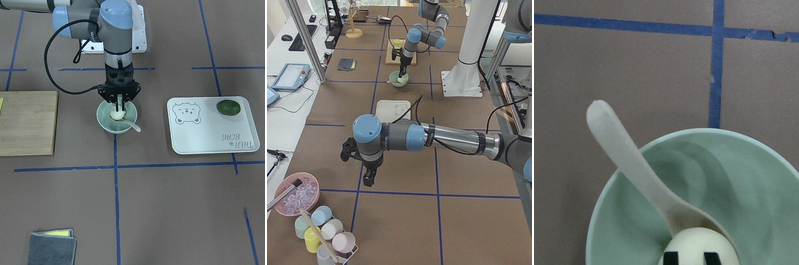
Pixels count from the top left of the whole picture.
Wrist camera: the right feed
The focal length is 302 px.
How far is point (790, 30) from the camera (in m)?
0.26
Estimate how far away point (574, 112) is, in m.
0.24
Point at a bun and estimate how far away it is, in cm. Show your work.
Position in the image: (698, 242)
Edges: (667, 246), (731, 246)
Size in the image = 731 − 667 = 64 px
Actual size ≈ 3.7 cm
Depth = focal length × actual size ÷ size in the image = 302 × 3.7 ÷ 64 = 17.5 cm
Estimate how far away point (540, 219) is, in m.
0.22
